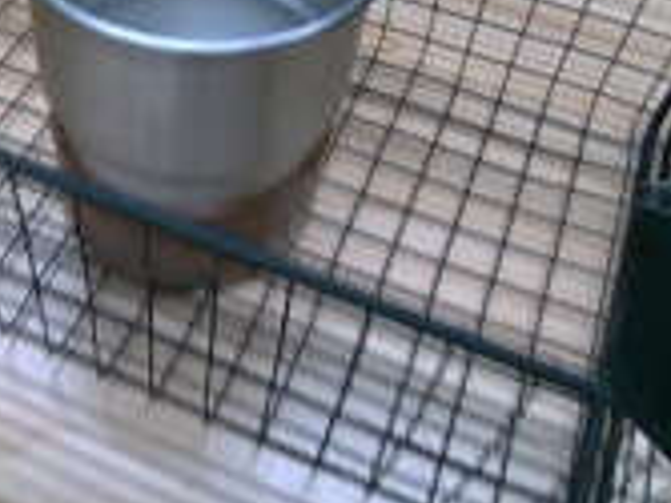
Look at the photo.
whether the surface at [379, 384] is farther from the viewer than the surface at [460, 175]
no
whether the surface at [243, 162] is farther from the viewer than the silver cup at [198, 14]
no
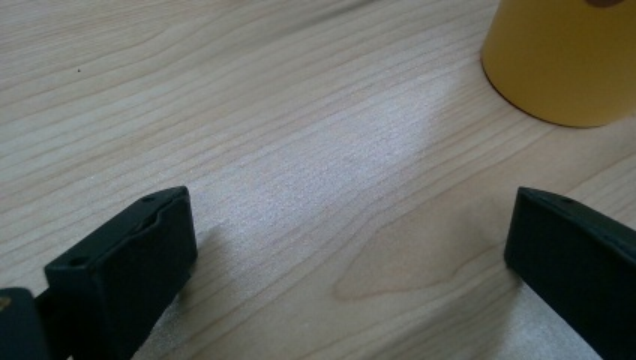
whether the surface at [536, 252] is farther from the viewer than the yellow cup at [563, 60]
no
